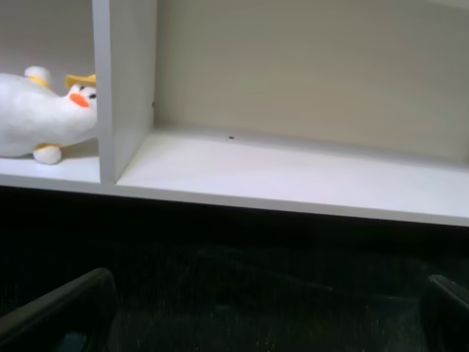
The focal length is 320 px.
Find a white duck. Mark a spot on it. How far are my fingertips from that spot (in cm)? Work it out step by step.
Where the fingertips would meet: pixel (269, 277), depth ~ 9.9 cm
White duck: pixel (25, 121), depth ~ 29.2 cm
Forward = object depth - fingertip depth = 29.2 - 9.9 = 19.3 cm
Right of the fingertips ~ -22.3 cm
Down from the fingertips ~ -8.3 cm
Distance = sqrt(forward**2 + right**2 + down**2) = sqrt(19.3**2 + (-22.3)**2 + (-8.3)**2) = 30.6 cm
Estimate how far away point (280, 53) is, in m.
0.45
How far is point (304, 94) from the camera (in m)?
0.48
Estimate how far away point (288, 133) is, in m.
0.51
